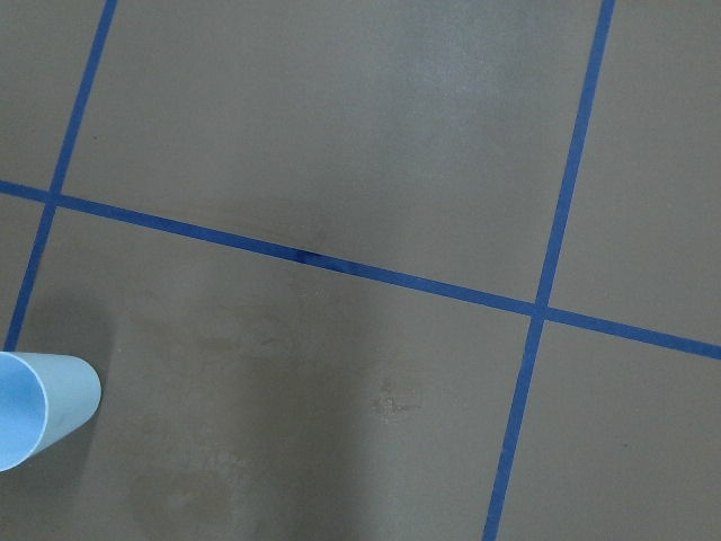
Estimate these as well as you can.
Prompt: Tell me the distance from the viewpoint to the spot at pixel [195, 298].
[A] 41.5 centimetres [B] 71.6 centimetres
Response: A

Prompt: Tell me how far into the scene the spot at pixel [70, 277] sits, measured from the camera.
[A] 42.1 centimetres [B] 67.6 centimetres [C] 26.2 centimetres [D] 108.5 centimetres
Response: A

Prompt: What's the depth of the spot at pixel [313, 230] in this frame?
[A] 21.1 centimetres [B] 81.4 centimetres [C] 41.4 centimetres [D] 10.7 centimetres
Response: C

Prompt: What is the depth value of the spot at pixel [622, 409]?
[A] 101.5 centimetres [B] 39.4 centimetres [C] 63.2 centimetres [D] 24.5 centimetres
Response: B

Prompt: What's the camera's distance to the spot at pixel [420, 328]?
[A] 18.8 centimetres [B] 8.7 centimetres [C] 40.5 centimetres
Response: C

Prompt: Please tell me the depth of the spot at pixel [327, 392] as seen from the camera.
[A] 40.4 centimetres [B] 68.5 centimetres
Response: A

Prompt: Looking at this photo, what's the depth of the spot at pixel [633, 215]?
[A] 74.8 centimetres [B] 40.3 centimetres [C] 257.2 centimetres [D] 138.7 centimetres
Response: B

